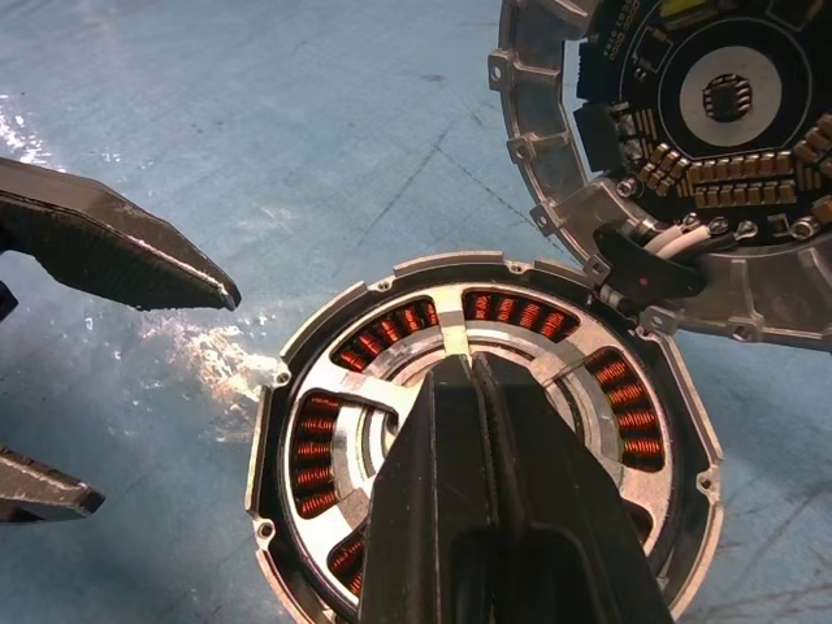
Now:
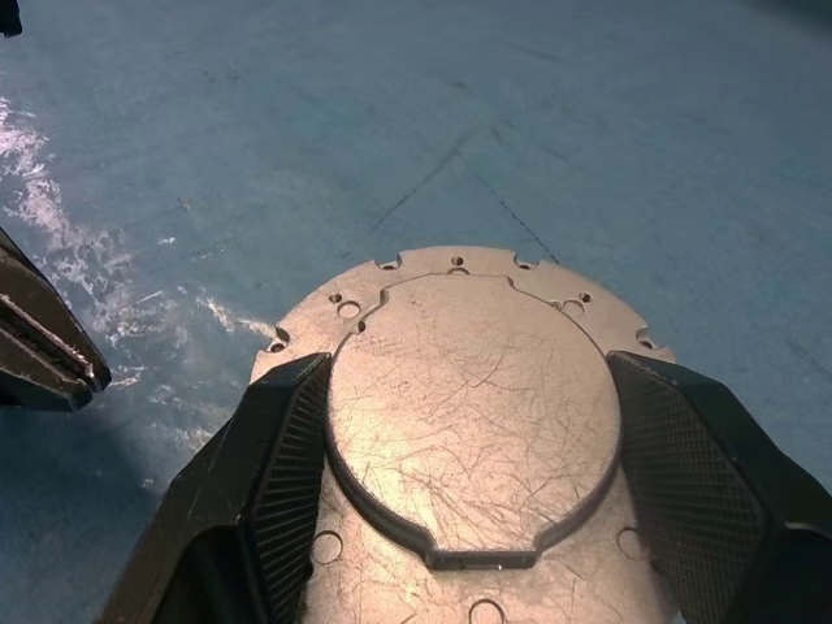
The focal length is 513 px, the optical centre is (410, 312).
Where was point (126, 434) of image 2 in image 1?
[150, 483]
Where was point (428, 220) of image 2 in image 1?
[414, 223]
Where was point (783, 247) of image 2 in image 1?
hidden
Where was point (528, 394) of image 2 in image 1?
hidden
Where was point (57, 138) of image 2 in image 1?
hidden
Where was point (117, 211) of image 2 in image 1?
hidden
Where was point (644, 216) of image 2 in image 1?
hidden
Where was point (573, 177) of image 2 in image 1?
hidden
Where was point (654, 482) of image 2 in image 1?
on the gripper
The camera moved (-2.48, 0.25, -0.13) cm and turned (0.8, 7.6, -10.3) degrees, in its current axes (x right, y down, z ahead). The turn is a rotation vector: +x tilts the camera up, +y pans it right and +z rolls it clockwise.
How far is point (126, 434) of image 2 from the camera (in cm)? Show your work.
In image 1: (150, 483)
Lens distortion: small
With the camera's turn undone = (150, 483) rotated by (-0.8, -7.6, 10.3) degrees = (26, 446)
Shift in x = 26 - 126 = -100 px
Pixels from centre = 26 - 410 = -384 px
Depth = (focal length * move right - pixels from centre * move ahead) / shift = (513 * (-2.48) - (-384) * (-0.13)) / (-100) = (-1272.24 - 49.92) / (-100) = -1322.16 / (-100) = 13.2 cm
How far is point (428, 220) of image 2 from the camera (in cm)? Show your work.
In image 1: (414, 223)
Lens distortion: small
With the camera's turn undone = (414, 223) rotated by (-0.8, -7.6, 10.3) degrees = (361, 226)
Shift in x = 361 - 428 = -67 px
Pixels from centre = 361 - 410 = -49 px
Depth = (focal length * move right - pixels from centre * move ahead) / shift = (513 * (-2.48) - (-49) * (-0.13)) / (-67) = (-1272.24 - 6.37) / (-67) = -1278.61 / (-67) = 19.1 cm
